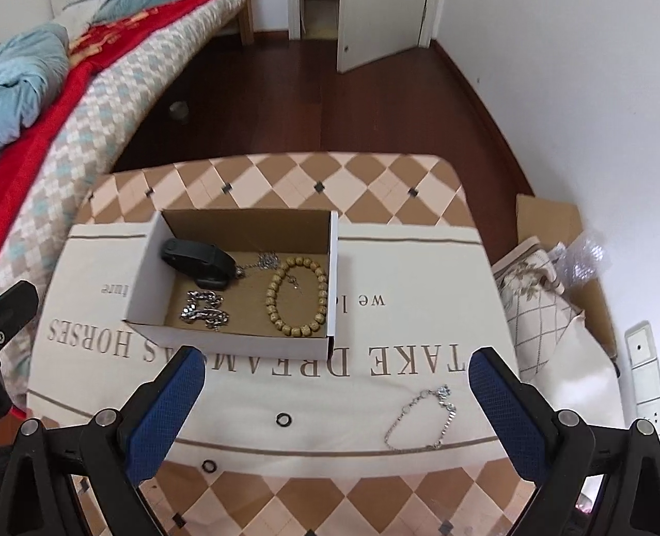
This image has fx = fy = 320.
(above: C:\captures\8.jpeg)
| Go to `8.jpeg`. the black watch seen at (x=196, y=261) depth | 11 inches |
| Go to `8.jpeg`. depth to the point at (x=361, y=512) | 9 inches |
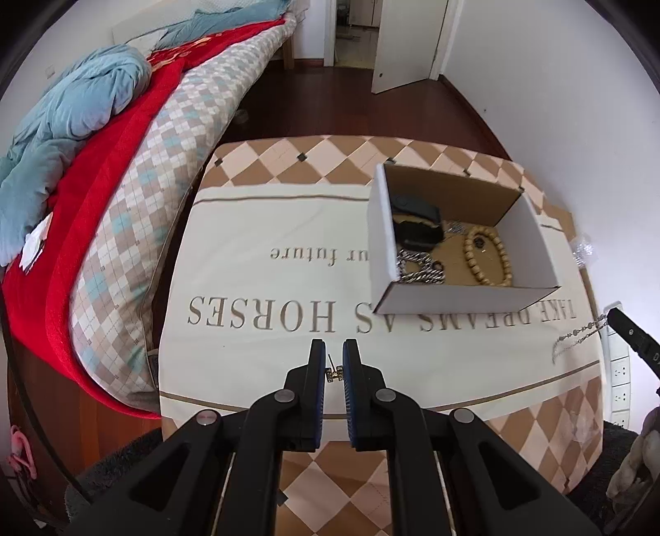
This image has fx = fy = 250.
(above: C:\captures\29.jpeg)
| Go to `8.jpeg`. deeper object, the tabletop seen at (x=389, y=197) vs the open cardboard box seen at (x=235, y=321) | The tabletop |
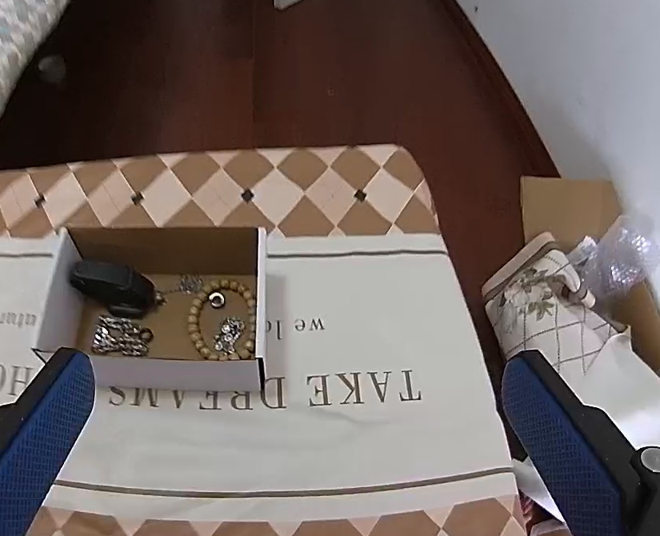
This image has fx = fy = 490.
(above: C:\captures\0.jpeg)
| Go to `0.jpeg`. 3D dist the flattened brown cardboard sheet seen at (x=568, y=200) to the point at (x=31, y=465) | 37 inches |
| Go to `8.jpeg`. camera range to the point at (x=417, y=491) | 9 inches |
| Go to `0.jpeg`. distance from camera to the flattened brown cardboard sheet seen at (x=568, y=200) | 33 inches |
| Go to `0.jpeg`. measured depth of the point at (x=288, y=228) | 20 inches |
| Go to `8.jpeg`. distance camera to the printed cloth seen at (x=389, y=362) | 11 inches |
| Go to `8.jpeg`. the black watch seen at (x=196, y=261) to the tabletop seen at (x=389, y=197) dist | 10 inches |
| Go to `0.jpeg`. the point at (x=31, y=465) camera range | 3 inches |
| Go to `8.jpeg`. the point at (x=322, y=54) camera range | 61 inches |
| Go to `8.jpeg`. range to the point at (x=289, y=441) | 10 inches |
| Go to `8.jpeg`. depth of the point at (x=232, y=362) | 11 inches |
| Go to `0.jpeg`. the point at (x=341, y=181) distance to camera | 21 inches |
